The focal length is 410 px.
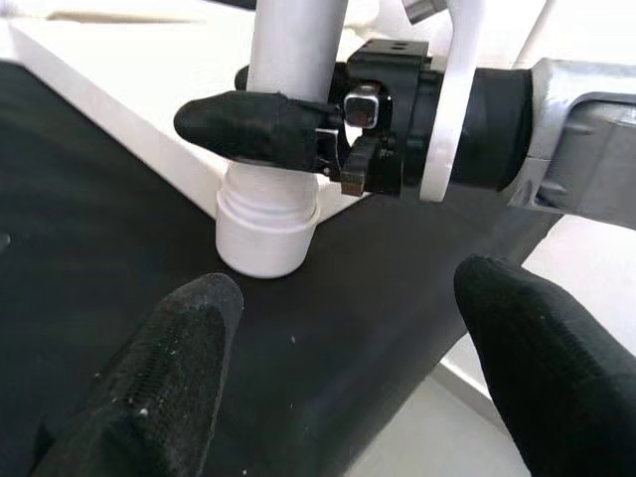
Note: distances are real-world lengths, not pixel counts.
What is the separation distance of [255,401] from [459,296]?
0.420 ft

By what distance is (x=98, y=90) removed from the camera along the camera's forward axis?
0.313 meters

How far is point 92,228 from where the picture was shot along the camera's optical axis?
0.243m

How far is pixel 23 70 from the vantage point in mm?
358

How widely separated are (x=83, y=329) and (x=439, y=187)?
17.4 centimetres

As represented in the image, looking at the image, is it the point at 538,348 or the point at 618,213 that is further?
the point at 618,213

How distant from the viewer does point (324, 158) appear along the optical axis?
151mm

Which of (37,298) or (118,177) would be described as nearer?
(37,298)

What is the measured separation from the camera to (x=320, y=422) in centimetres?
19.2

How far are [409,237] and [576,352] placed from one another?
0.886 feet

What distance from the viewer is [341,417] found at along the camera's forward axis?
0.197 meters

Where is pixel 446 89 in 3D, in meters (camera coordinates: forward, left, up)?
(0.131, -0.042, 0.048)

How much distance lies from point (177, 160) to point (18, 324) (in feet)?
0.455

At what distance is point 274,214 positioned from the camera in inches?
8.36

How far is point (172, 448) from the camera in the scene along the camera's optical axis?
61 mm

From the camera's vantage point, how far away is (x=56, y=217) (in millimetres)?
241

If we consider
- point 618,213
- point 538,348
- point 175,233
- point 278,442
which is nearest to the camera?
point 538,348

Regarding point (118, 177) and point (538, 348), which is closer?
point (538, 348)

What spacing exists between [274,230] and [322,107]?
87 millimetres

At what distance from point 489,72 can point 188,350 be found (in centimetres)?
13.7

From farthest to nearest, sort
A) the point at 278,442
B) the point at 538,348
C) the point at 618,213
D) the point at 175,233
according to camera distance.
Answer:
1. the point at 175,233
2. the point at 278,442
3. the point at 618,213
4. the point at 538,348

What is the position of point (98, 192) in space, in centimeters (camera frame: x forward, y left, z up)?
(26.8, 14.7, 3.0)

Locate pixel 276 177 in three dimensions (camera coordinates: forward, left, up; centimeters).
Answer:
(19.8, 2.1, 3.0)
